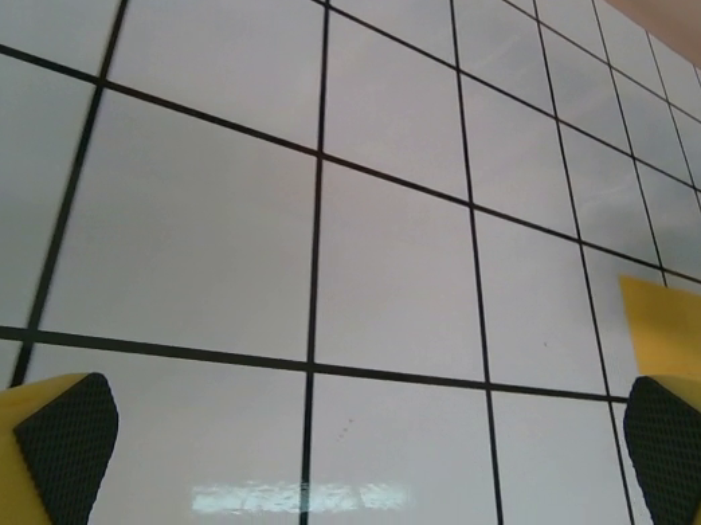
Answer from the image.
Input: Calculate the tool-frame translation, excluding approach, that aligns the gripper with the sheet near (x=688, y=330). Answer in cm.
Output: right: 24.0 centimetres, down: 18.6 centimetres
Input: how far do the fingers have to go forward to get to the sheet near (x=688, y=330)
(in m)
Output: 0.243 metres
